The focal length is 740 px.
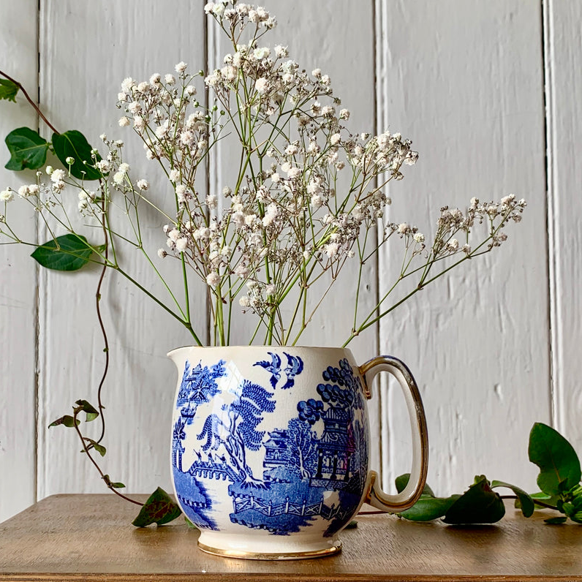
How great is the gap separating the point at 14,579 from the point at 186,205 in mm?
312

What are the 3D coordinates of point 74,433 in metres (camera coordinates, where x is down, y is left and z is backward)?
(0.18, 0.27, -0.91)

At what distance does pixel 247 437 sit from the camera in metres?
0.57

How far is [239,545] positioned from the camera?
23.1 inches

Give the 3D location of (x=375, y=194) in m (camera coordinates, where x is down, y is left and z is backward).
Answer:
(-0.10, -0.08, -0.75)

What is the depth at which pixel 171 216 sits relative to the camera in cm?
95

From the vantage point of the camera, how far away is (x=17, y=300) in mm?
929

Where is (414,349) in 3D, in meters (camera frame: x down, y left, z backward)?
(0.07, -0.16, -0.95)

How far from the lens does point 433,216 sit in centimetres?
96

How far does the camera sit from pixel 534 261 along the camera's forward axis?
3.16 feet

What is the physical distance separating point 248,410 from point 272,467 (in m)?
0.05

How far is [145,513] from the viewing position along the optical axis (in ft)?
2.32

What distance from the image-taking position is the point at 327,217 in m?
0.63

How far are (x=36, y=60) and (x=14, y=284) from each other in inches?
11.4

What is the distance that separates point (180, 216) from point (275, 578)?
30cm

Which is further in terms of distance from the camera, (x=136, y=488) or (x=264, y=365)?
(x=136, y=488)

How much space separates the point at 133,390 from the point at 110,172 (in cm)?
28

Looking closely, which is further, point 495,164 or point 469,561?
point 495,164

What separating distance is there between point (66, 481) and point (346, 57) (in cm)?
65

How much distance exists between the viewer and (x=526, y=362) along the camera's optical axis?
951mm

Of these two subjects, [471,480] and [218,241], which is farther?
[471,480]
